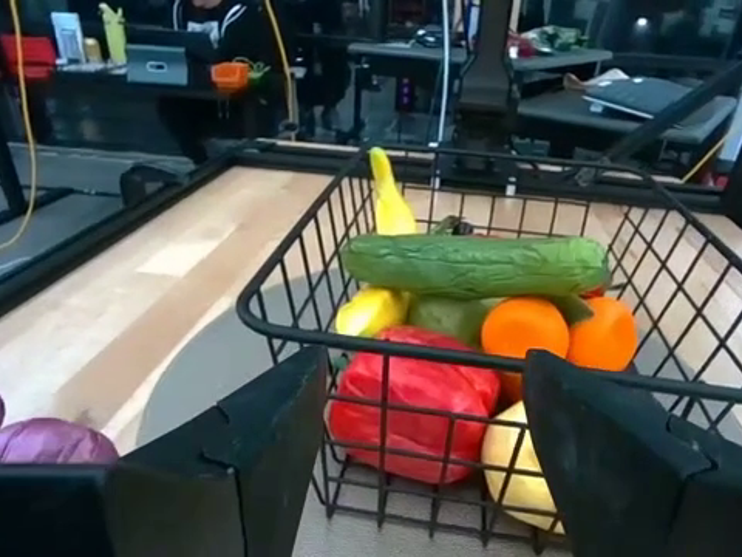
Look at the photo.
[request] How far is the long green cucumber at (473, 263) displaced sideways from the gripper fingers?
[reply] 0.038 m to the right.
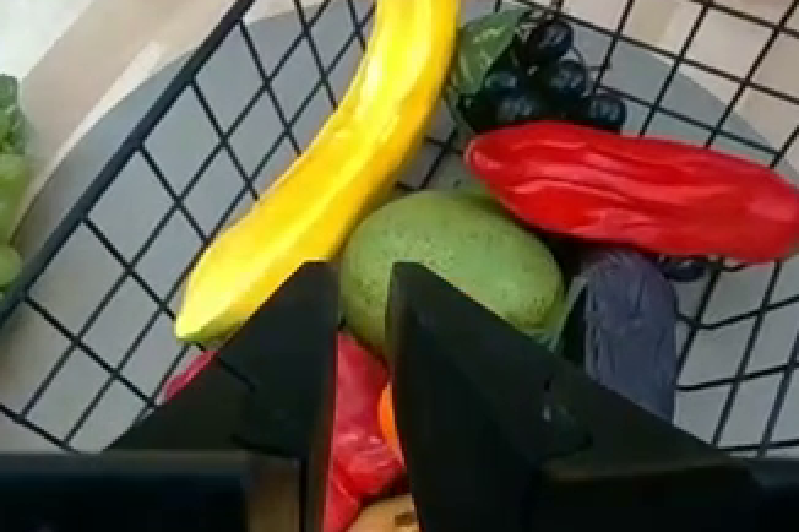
[request] How far is the long red pepper at (638, 190) displaced sideways from the gripper fingers?
[reply] 0.110 m to the right.
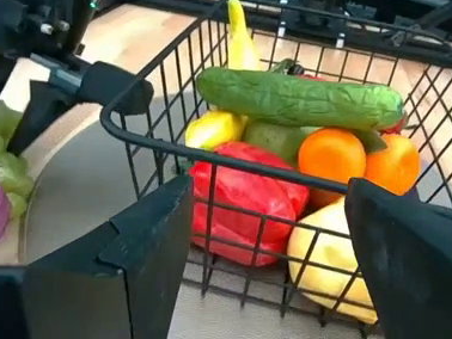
[request] How far is the cucumber at (300, 98) displaced sideways from the gripper fingers?
[reply] 0.032 m to the right.
